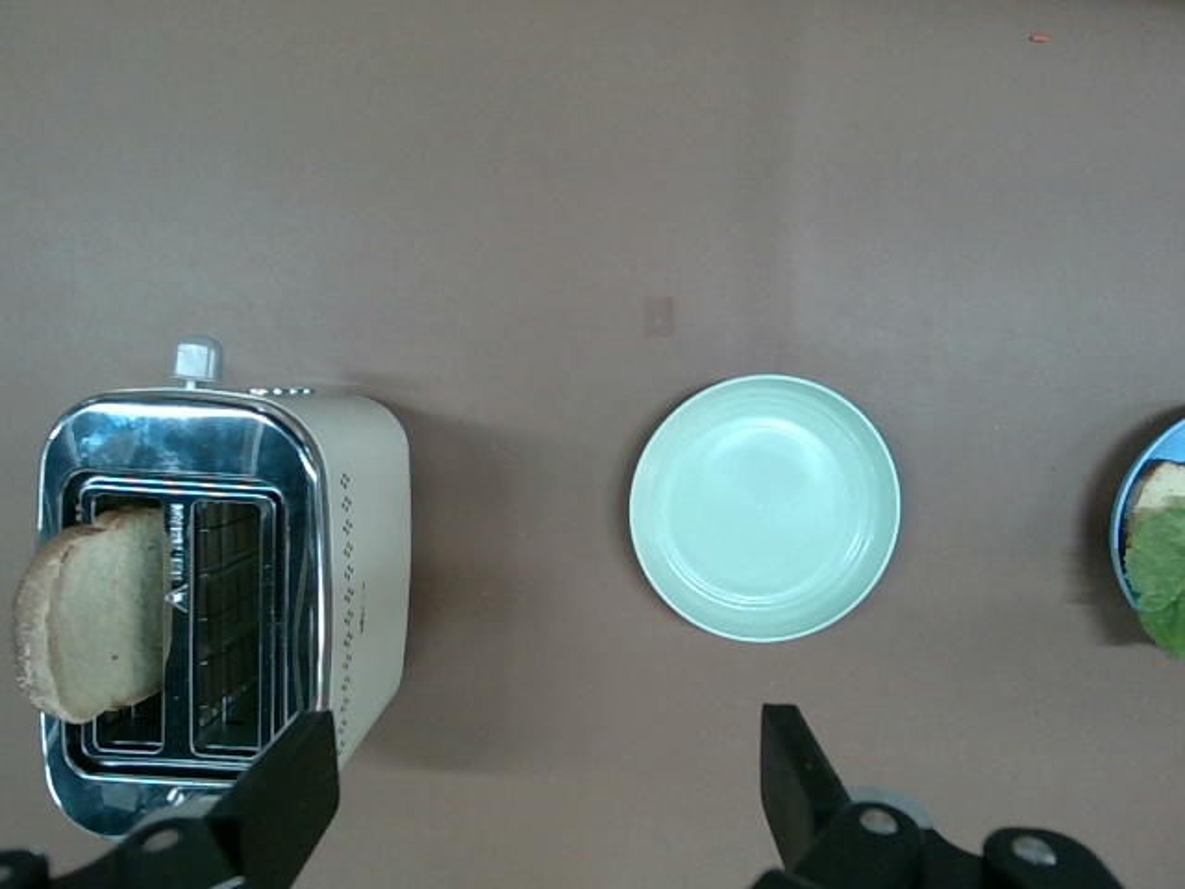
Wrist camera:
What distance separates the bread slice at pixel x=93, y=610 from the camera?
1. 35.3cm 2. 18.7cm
1. 35.3cm

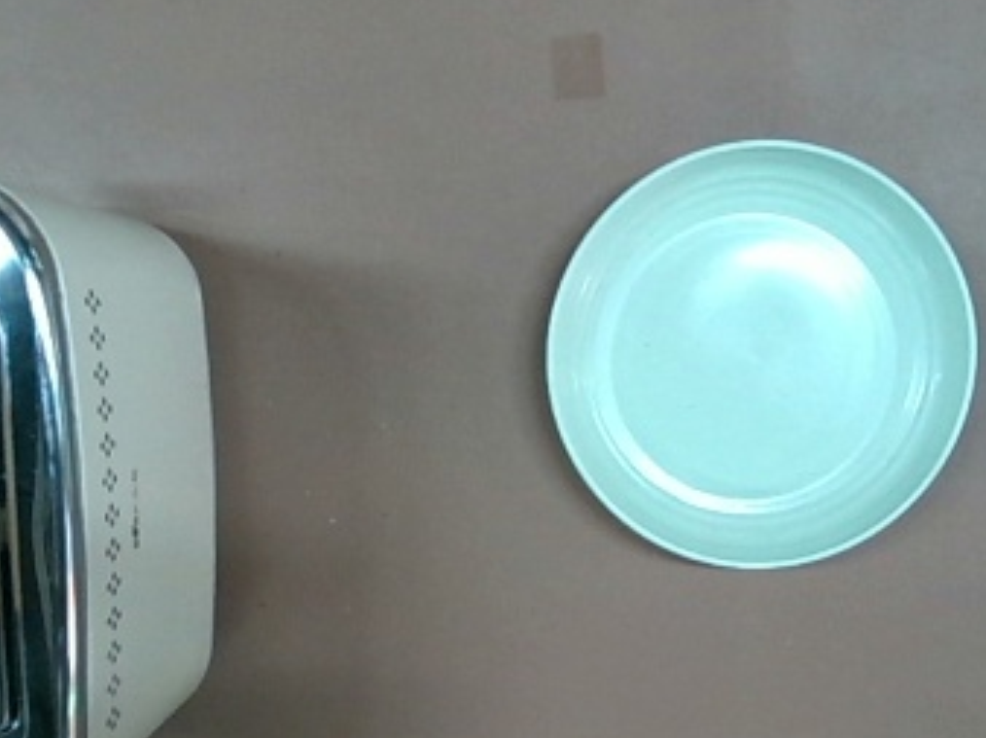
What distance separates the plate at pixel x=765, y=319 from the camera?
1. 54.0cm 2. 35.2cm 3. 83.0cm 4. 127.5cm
1. 54.0cm

